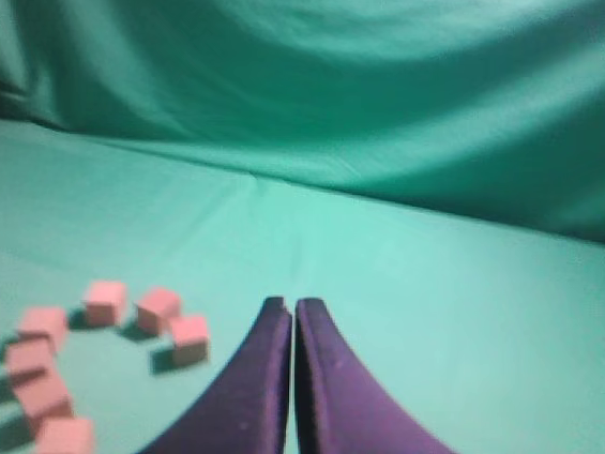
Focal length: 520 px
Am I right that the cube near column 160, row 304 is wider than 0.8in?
yes
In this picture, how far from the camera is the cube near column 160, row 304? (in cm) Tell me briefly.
The cube near column 160, row 304 has a depth from the camera of 48.9cm.
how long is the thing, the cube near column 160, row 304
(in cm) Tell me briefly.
The estimate for the length of the cube near column 160, row 304 is 4.5cm.
